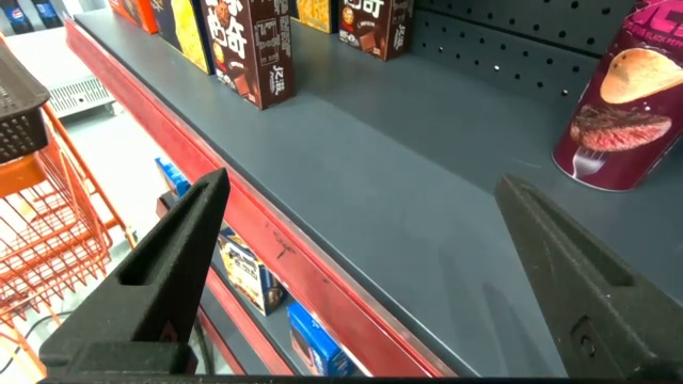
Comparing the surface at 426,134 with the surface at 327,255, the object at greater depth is the surface at 426,134.
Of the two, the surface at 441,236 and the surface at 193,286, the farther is the surface at 441,236.
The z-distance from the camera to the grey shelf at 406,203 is 0.283 meters.
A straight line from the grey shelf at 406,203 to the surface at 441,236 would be 0.039 meters long.
